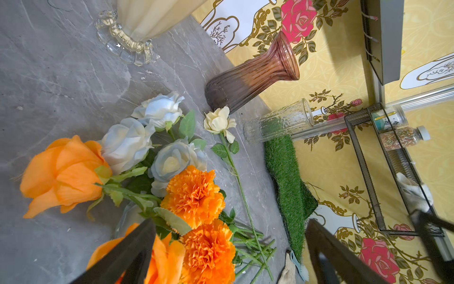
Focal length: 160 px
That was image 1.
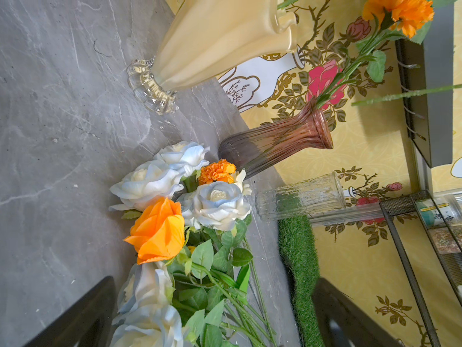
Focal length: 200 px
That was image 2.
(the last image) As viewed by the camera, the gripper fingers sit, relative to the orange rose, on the right.
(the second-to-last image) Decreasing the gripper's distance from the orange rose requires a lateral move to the left.
